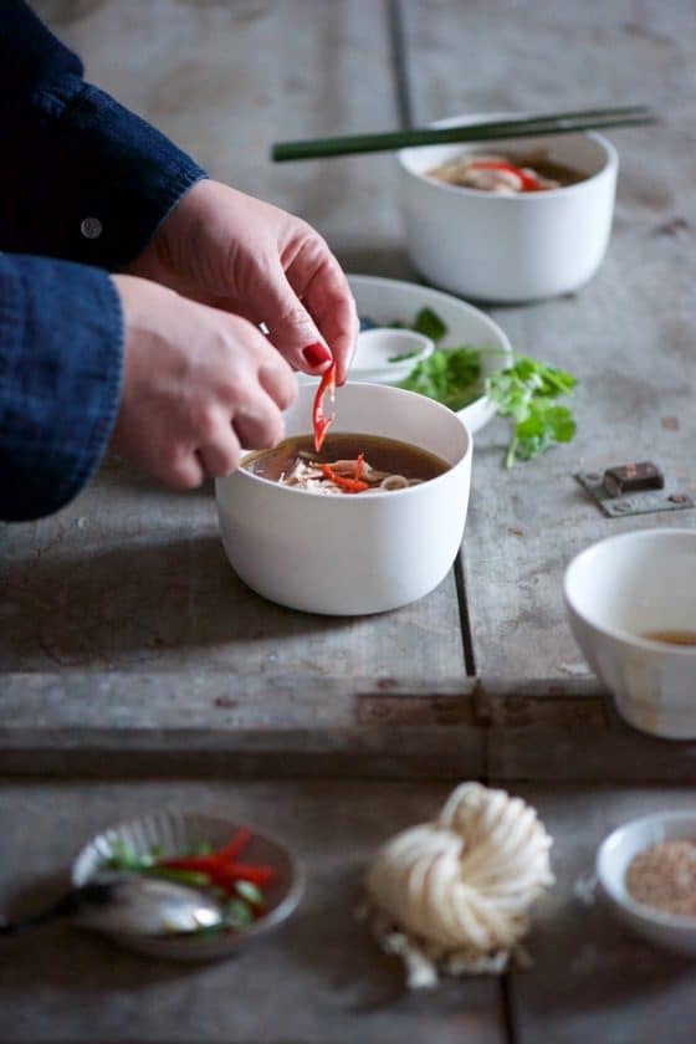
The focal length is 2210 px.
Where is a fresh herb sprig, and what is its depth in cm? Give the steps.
Position in the image: (501, 387)
Opposite edges: (394, 325), (574, 431)
Apparent span = √((574 − 394)² + (431 − 325)²) = 209 px
Physical span ≈ 11.7 cm
Depth = focal length × physical span ÷ apparent span = 2210 × 11.7 ÷ 209 = 123.7 cm
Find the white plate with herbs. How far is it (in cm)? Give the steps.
Position in the image: (444, 336)
Opposite edges: (349, 276), (495, 407)
Apparent span = √((495 − 349)² + (407 − 276)²) = 196 px
Physical span ≈ 11.7 cm
Depth = focal length × physical span ÷ apparent span = 2210 × 11.7 ÷ 196 = 131.9 cm
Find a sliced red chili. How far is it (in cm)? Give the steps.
Position in the image: (320, 407)
Opposite edges: (316, 450), (332, 363)
Apparent span = √((332 − 316)² + (450 − 363)²) = 88 px
Physical span ≈ 4.4 cm
Depth = focal length × physical span ÷ apparent span = 2210 × 4.4 ÷ 88 = 110.5 cm
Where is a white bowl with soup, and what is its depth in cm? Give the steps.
Position in the image: (353, 525)
Opposite edges: (239, 574), (470, 435)
Apparent span = √((470 − 239)² + (574 − 435)²) = 270 px
Physical span ≈ 12.8 cm
Depth = focal length × physical span ÷ apparent span = 2210 × 12.8 ÷ 270 = 104.8 cm
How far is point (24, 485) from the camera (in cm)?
96.3
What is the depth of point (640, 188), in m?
1.58
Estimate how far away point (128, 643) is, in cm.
105.4
